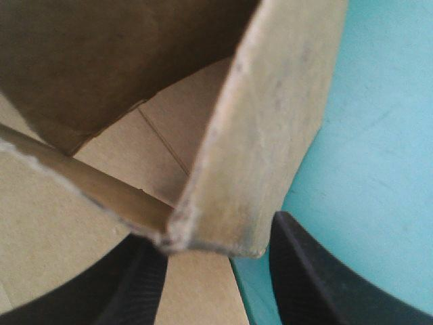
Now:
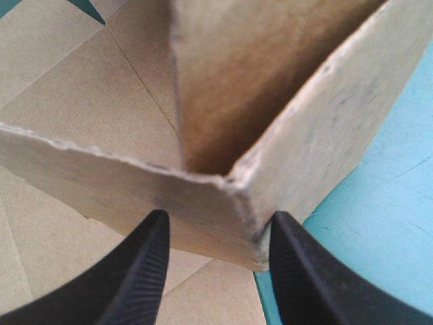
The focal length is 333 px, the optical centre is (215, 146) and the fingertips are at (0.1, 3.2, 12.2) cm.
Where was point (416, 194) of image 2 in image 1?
[377, 150]
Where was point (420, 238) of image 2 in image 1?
[383, 193]
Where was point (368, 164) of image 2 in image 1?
[331, 123]
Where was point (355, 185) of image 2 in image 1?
[322, 147]
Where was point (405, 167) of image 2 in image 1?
[367, 123]
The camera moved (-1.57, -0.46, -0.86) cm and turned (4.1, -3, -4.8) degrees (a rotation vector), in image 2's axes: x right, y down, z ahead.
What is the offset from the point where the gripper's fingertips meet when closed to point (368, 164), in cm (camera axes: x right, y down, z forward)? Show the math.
Match in image 1: (331, 123)
Lens distortion: small
Corrected for the turn = (331, 123) rotated by (-4.1, 3, 4.8) degrees = (351, 157)
Disparity in x = 351 - 368 = -17 px
Pixels from centre = 351 - 215 = 136 px
Depth = (focal length * move right - pixels from centre * move ahead) / disparity = (333 * (-1.57) - 136 * (-0.86)) / (-17) = (-522.81 - (-116.96)) / (-17) = -405.85 / (-17) = 23.9 cm
Right of the camera ~ 10.8 cm
Down from the camera ~ 1.3 cm
Offset = (right, down, depth) - fingertips = (10.8, 1.3, 23.9) - (0.1, 3.2, 12.2) = (10.7, -1.9, 11.7) cm
Is that point where the fingertips would close? no
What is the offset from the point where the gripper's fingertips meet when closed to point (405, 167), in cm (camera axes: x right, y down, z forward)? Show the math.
Match in image 1: (367, 123)
Lens distortion: small
Corrected for the turn = (367, 123) rotated by (-4.1, 3, 4.8) degrees = (389, 160)
Disparity in x = 389 - 405 = -16 px
Pixels from centre = 389 - 215 = 174 px
Depth = (focal length * move right - pixels from centre * move ahead) / disparity = (333 * (-1.57) - 174 * (-0.86)) / (-16) = (-522.81 - (-149.64)) / (-16) = -373.17 / (-16) = 23.3 cm
Right of the camera ~ 13.1 cm
Down from the camera ~ 1.4 cm
Offset = (right, down, depth) - fingertips = (13.1, 1.4, 23.3) - (0.1, 3.2, 12.2) = (13.0, -1.8, 11.1) cm
Is that point where the fingertips would close? no
